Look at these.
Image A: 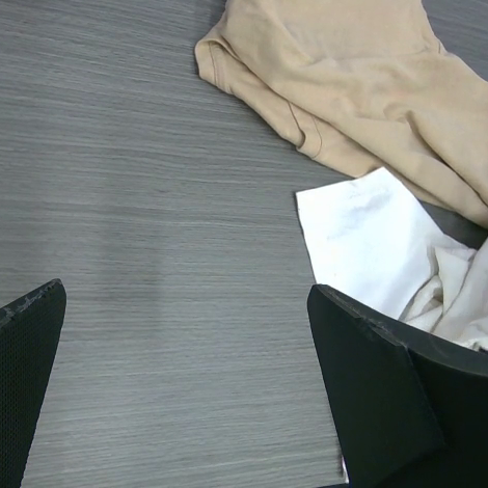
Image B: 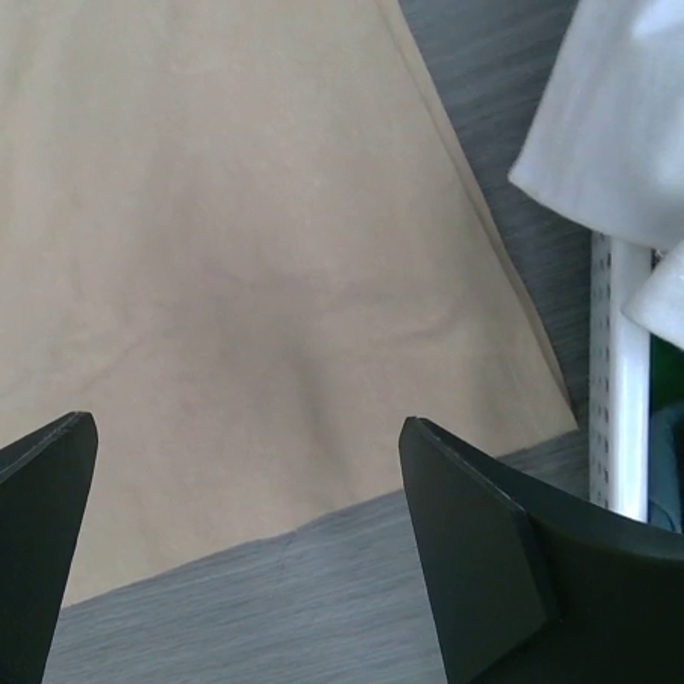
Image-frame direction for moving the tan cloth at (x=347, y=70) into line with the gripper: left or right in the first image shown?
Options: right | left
left
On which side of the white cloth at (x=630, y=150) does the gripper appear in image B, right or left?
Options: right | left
left
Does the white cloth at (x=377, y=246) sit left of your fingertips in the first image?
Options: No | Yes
No
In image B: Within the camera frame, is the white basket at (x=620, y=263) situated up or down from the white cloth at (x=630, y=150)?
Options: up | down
down
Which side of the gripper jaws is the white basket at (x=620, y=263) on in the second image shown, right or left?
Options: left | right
right
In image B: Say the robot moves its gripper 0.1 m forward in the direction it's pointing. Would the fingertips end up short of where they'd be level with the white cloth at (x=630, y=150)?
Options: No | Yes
No
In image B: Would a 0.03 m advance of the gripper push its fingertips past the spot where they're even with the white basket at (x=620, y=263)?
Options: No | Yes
No
